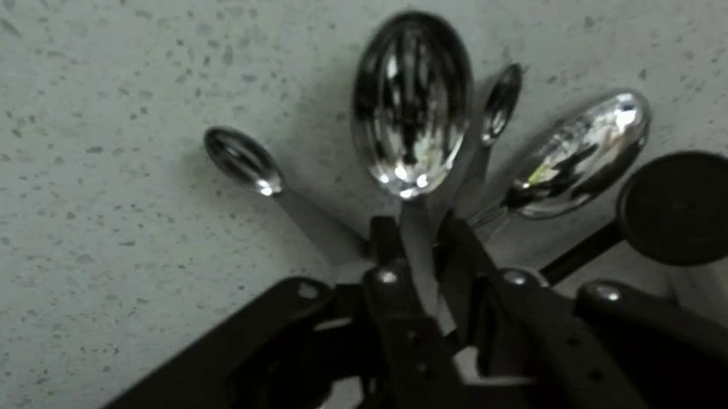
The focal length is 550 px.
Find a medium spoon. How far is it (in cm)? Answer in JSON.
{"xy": [581, 154], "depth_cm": 15.3}
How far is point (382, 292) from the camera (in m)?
0.121
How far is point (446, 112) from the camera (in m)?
0.137
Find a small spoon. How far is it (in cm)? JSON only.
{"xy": [242, 159], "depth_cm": 14.4}
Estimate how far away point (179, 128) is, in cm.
14.3
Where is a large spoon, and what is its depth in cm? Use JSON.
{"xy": [412, 101], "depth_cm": 13.5}
